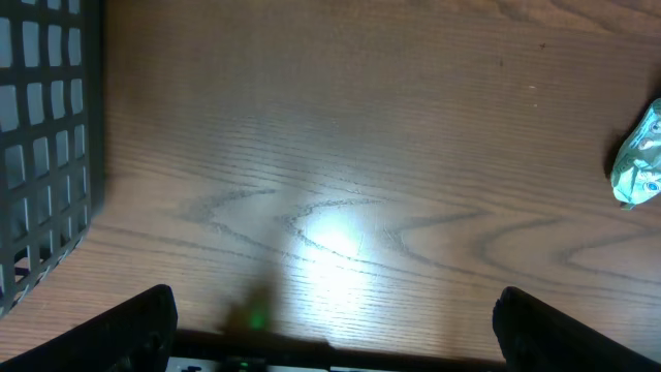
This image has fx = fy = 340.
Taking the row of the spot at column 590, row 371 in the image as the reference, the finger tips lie above it.
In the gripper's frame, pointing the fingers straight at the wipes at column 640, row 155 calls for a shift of 28.5 centimetres to the right and 3.7 centimetres down.
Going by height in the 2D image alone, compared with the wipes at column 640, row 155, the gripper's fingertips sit lower.
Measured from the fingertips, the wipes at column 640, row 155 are 36.1 centimetres away.
